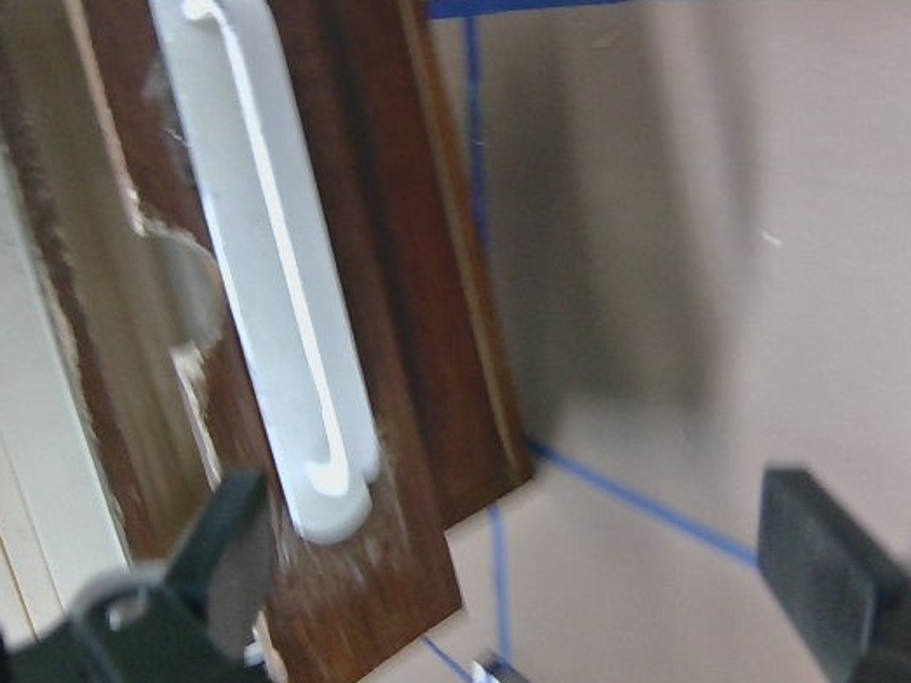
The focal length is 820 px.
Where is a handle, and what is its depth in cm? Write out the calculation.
Position in the image: (216, 27)
Edges: (214, 248), (323, 219)
Span in pixels = √((323 - 214)² + (248 - 219)²) = 113 px
True span ≈ 3.3 cm
Depth = focal length × true span / span in pixels = 820 × 3.3 / 113 = 23.9 cm
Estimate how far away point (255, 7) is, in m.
0.232
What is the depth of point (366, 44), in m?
0.298
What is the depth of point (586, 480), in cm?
42.9
